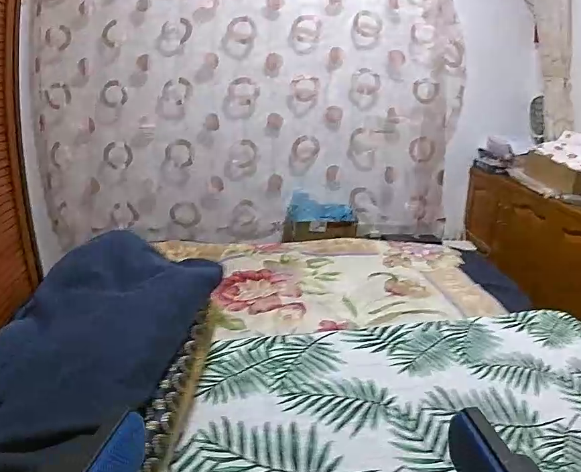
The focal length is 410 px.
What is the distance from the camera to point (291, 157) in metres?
2.02

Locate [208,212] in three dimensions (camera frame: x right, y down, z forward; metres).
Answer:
(-0.402, -0.123, 2.035)

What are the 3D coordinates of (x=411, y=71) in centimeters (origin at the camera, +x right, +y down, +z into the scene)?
(59.5, -84.7, 192.3)

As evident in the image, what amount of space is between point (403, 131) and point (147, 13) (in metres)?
1.39

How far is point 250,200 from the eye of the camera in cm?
204.6

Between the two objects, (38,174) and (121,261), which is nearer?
(121,261)

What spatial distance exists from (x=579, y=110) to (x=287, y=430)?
2148 mm

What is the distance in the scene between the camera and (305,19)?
1.82 meters

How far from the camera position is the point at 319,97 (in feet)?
6.39

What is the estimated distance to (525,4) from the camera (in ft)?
6.04

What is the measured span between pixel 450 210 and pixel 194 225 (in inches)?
53.64

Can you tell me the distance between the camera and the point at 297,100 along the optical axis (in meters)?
1.94

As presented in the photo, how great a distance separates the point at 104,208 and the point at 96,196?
0.08 meters

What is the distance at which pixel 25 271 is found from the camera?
40.69 inches

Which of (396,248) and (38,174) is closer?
(396,248)

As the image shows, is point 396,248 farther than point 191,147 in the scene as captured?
No

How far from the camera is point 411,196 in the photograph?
6.903 feet

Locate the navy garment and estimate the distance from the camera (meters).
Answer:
(59,350), 0.253 meters
